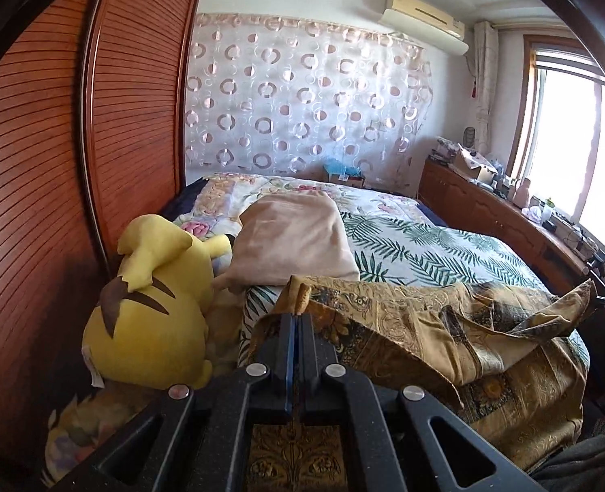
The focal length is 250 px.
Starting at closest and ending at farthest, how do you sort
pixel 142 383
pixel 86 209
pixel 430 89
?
1. pixel 142 383
2. pixel 86 209
3. pixel 430 89

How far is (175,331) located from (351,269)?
284 millimetres

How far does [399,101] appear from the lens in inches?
72.49

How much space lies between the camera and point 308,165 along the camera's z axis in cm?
212.4

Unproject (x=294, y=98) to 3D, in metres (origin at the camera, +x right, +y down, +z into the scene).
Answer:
(-0.060, -1.216, 1.810)

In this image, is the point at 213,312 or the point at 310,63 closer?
the point at 213,312

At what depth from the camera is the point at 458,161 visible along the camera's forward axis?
5.695ft

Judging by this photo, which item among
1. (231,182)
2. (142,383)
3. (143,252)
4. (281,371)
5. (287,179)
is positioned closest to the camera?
(281,371)

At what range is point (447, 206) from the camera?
189.2 centimetres

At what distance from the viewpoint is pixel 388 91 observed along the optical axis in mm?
1800

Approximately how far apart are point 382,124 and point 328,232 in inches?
79.93

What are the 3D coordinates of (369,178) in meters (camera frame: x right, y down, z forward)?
(0.616, -0.629, 2.208)

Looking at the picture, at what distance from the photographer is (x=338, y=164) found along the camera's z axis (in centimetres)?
209.4

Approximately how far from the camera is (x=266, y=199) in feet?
1.447

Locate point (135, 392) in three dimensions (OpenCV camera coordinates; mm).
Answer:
(-256, 221, 272)

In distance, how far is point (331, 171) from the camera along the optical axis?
2.015 metres

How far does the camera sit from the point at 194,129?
1827 mm

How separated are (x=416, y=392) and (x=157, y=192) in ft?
3.702

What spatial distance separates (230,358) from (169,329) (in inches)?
5.95

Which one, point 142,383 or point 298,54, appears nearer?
point 142,383

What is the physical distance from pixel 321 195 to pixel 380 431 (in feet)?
1.408

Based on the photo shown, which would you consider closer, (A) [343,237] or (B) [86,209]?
(A) [343,237]

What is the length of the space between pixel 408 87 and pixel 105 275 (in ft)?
8.075
